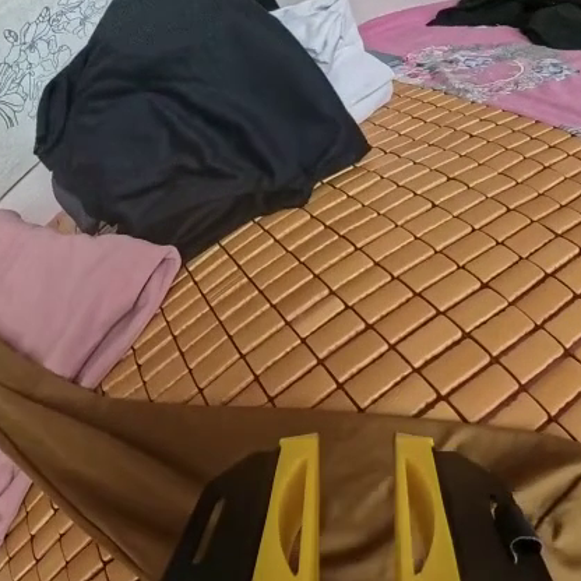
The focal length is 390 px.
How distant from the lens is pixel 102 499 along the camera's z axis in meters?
0.22

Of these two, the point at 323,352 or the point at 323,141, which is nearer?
the point at 323,352

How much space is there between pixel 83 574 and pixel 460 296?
30.5 cm

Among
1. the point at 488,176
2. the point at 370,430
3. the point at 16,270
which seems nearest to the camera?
the point at 370,430

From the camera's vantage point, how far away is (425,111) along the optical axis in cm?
44.8

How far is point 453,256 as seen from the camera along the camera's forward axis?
0.26 m

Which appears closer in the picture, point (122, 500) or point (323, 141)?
point (122, 500)

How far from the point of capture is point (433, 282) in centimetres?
25.1

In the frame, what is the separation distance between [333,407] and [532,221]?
206 mm

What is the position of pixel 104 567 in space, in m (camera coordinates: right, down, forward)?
(-0.128, 0.161, 0.193)

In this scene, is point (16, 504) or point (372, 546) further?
point (16, 504)

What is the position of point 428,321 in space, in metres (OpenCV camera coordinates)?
(0.082, 0.016, 0.230)

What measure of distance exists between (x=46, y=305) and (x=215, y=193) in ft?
0.63

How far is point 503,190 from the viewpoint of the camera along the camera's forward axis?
0.989 ft

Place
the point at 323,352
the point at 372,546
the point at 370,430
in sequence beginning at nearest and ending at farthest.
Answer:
the point at 372,546 < the point at 370,430 < the point at 323,352

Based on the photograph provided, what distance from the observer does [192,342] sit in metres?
0.30

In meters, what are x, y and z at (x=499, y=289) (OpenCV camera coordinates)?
(0.129, -0.007, 0.229)

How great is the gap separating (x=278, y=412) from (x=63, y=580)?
19.5 centimetres

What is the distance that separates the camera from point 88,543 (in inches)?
8.27

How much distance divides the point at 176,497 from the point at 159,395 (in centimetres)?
8.5

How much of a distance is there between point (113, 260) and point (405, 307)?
262mm

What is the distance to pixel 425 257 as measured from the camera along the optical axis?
0.885 ft

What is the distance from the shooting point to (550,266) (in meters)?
0.23
